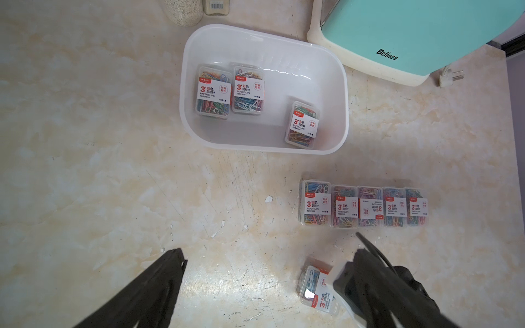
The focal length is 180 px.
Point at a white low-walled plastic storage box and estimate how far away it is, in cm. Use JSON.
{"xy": [305, 75], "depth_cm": 33.8}
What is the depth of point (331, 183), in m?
0.34
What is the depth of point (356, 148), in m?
0.36
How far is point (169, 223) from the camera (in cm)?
26.7
